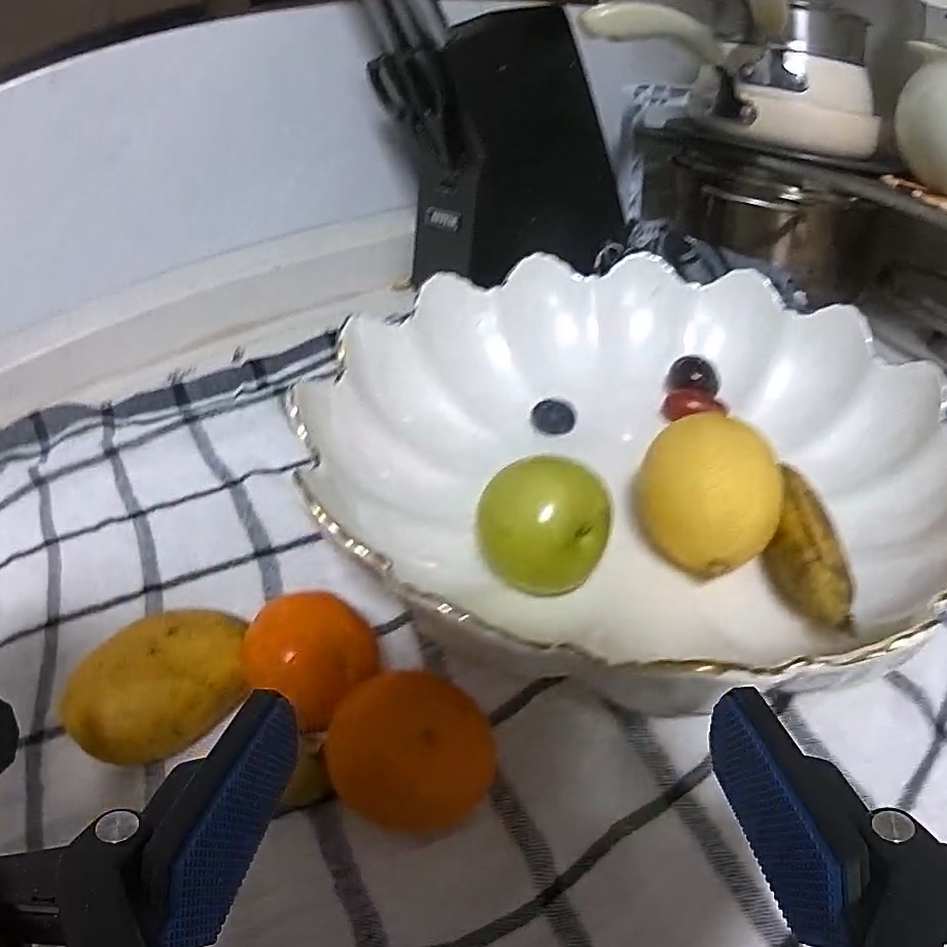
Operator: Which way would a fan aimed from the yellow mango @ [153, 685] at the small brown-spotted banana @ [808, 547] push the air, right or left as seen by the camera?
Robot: Right.
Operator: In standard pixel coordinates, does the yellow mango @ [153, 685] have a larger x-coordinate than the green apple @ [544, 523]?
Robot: No.
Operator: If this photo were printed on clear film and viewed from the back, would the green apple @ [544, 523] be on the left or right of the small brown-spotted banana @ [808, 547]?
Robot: Right.
